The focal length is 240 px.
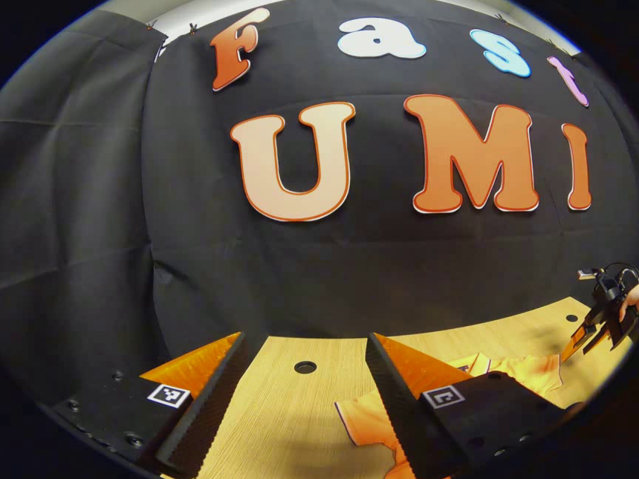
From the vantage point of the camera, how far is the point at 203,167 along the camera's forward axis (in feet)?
1.888

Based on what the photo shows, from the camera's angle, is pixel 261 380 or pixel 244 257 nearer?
pixel 261 380

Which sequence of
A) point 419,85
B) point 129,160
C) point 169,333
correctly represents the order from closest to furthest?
point 419,85
point 129,160
point 169,333

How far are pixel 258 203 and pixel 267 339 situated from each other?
18.92 inches

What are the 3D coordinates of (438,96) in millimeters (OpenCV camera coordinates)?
(282, -374, 407)

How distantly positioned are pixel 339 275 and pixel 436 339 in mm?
346

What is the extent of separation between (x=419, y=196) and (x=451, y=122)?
0.721ft

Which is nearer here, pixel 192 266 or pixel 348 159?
pixel 348 159

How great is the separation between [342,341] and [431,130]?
657 mm

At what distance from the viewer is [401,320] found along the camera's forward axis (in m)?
0.613

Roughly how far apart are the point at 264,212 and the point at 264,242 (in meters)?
0.091

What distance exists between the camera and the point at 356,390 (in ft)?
1.325

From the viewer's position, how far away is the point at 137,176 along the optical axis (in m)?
0.519

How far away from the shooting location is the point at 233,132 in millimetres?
556

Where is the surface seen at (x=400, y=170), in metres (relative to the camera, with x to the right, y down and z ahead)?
(0.183, -0.176, 0.494)

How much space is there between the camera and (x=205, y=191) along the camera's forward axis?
58.8 centimetres

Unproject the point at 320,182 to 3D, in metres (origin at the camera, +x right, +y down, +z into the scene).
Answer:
(0.003, -0.154, 0.548)

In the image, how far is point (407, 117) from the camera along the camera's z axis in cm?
45.1

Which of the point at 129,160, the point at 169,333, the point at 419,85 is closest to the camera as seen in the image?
the point at 419,85

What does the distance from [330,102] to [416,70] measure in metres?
0.251

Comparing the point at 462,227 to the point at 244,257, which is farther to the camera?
the point at 244,257

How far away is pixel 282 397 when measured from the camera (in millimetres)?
393

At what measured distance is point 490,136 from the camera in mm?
396
